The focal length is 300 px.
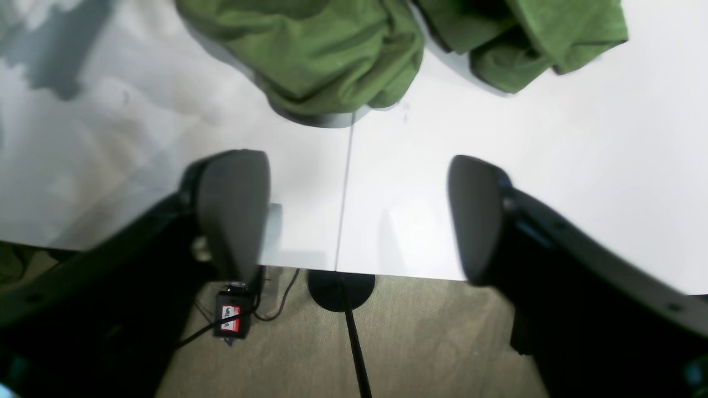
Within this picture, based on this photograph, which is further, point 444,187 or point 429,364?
point 429,364

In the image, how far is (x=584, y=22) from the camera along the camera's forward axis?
17.1 centimetres

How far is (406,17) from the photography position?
0.177 metres

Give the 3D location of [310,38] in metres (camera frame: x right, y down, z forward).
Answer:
(-0.023, -0.083, 0.157)

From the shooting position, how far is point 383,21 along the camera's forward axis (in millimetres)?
173

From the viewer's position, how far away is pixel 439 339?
1.058 m

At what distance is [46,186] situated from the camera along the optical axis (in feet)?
0.621

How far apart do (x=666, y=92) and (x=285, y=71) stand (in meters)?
0.293

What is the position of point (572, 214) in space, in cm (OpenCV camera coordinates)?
(16.9, 1.2, 23.5)

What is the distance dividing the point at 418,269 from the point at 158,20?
23.8 centimetres

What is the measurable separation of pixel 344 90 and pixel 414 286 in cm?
94.6

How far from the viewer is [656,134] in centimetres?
23.7

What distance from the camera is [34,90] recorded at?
0.597ft

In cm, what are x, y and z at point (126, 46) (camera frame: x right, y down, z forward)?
(-14.1, -9.5, 18.6)

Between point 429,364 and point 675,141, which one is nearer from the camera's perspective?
point 675,141

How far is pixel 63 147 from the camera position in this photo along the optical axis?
188mm

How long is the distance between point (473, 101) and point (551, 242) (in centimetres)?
17.8

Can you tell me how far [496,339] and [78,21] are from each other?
4.238 ft

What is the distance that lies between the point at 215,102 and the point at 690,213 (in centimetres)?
38.2

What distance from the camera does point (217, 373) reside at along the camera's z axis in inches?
38.63
